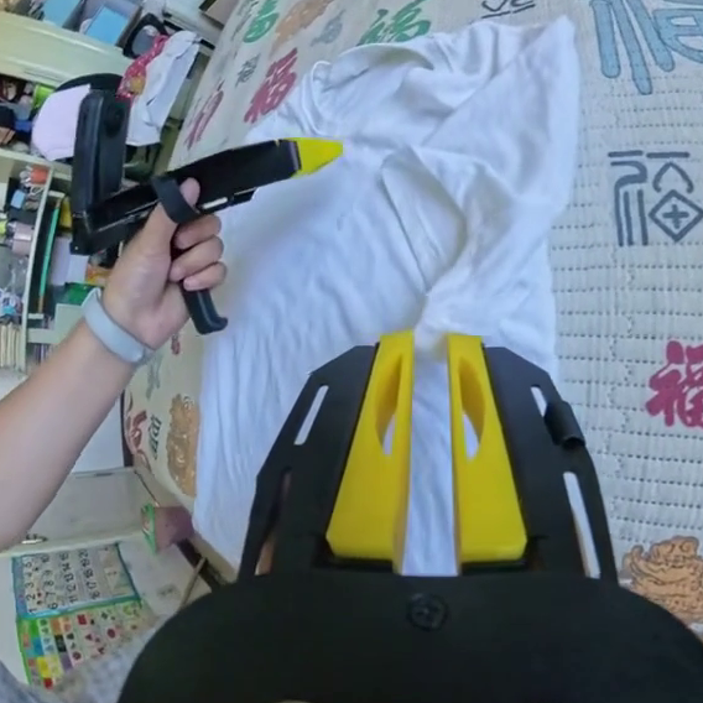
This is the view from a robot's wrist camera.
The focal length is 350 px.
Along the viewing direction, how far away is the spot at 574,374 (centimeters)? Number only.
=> 14.7
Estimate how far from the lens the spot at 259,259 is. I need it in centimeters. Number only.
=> 34.6
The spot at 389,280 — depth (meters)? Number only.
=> 0.227
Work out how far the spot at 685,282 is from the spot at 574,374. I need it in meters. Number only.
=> 0.072
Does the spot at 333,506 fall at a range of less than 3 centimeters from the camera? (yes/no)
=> No.
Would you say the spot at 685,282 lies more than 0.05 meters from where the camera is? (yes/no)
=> Yes.
